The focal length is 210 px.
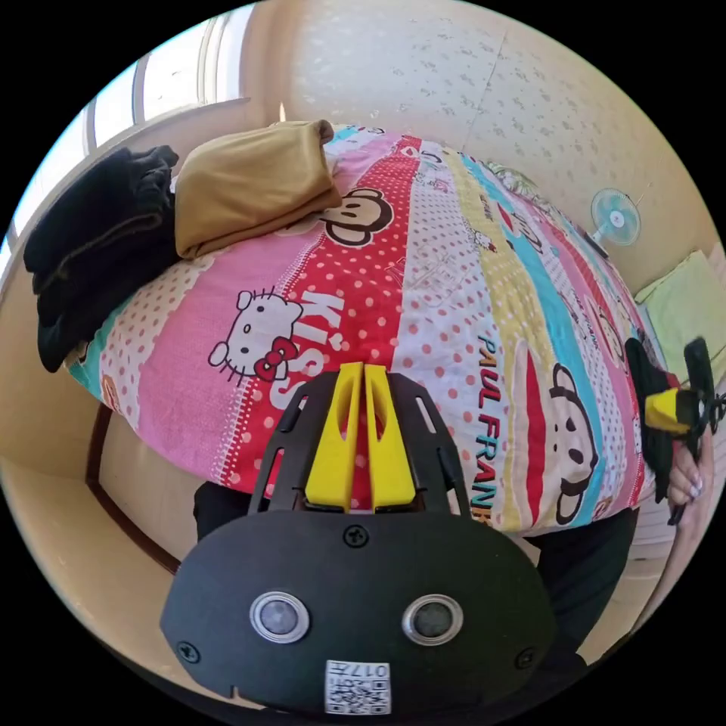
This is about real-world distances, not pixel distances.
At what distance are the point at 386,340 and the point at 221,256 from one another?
0.759 ft

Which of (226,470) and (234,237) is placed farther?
(234,237)

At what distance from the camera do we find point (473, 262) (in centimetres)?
26.3

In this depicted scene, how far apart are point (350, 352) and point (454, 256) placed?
0.220 m

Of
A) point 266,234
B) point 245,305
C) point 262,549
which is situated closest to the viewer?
point 262,549

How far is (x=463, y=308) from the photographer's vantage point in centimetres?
21.6

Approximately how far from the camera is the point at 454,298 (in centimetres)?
22.2

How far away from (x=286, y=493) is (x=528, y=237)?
69.6 cm

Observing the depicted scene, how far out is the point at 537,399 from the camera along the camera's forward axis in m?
0.182

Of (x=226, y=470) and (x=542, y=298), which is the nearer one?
(x=226, y=470)

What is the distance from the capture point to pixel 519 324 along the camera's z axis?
0.225 metres

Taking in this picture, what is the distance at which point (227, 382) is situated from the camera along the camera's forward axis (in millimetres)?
148

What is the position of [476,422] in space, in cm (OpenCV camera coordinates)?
(9.1, 4.2, 16.0)

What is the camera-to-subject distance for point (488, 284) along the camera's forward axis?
246mm

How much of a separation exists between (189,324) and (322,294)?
0.134 metres

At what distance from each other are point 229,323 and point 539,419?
31.3 cm

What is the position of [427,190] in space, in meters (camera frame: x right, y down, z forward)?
(0.137, -0.404, 0.364)

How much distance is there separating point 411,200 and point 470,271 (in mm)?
210

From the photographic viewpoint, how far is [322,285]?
0.193 meters

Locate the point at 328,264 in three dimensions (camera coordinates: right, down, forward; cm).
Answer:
(-4.1, -11.5, 21.0)

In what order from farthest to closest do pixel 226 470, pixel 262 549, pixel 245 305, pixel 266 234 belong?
pixel 266 234 → pixel 245 305 → pixel 226 470 → pixel 262 549

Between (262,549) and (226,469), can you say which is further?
(226,469)

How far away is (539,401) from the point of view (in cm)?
18.1
